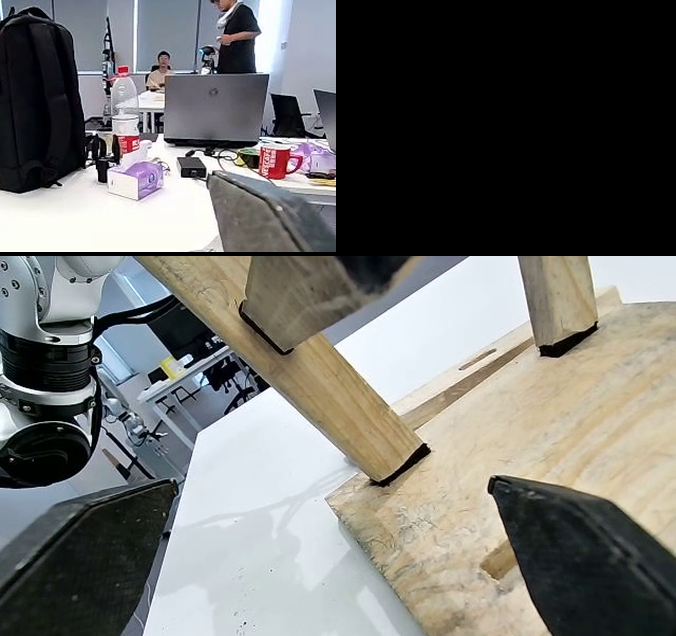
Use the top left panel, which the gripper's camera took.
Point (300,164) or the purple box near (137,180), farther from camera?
Point (300,164)
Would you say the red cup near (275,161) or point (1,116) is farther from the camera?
The red cup near (275,161)
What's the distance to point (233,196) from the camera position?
3.3 inches
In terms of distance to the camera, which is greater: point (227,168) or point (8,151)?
Point (227,168)
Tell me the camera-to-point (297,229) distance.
2.5 inches
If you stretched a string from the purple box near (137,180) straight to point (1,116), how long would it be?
13.9 inches
